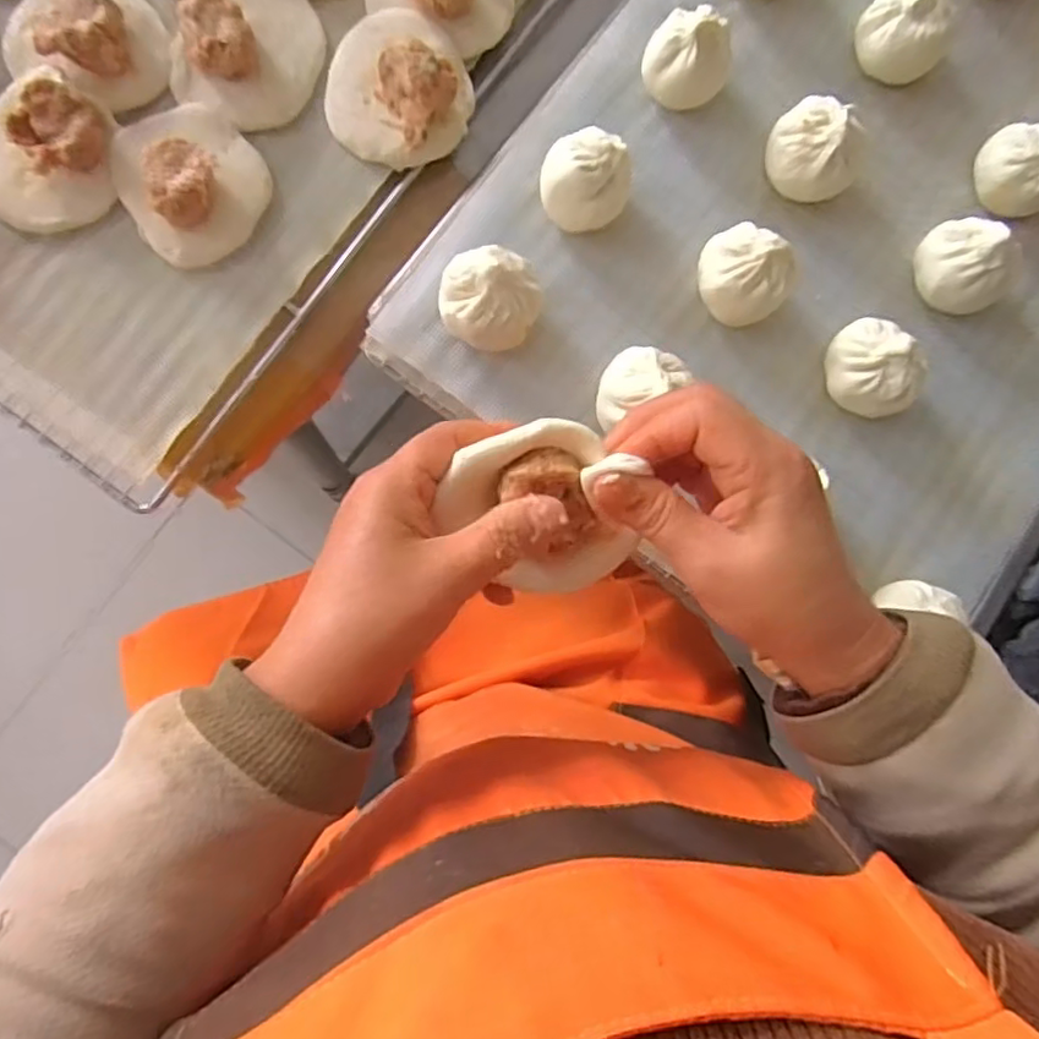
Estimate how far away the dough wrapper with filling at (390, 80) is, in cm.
42.8
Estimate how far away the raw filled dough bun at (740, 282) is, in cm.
41.9
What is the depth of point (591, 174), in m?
0.389
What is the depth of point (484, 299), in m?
0.374
